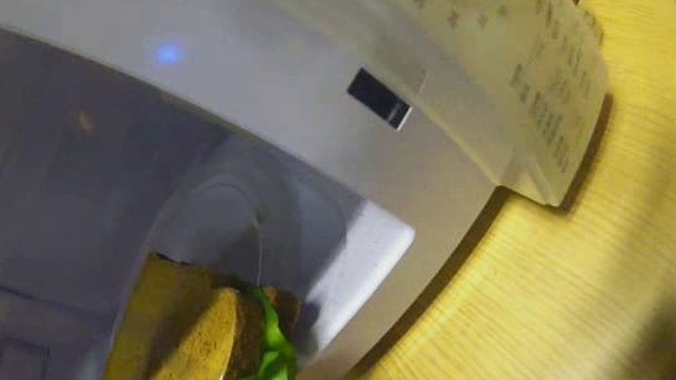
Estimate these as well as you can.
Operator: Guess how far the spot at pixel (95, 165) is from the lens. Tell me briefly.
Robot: Roughly 30 cm.
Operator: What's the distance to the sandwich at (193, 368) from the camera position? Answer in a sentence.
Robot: Its depth is about 12 cm.
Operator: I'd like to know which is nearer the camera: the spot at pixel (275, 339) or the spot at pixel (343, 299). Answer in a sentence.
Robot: It's the spot at pixel (275, 339).
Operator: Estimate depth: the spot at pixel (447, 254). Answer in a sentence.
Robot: Its depth is about 16 cm.
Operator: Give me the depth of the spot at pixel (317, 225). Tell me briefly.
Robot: 18 cm from the camera.
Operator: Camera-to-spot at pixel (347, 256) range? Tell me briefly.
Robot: About 16 cm.
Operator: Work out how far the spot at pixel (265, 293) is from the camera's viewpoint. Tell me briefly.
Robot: Roughly 14 cm.
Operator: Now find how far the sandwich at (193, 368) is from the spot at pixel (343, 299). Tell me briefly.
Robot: Somewhere around 6 cm.
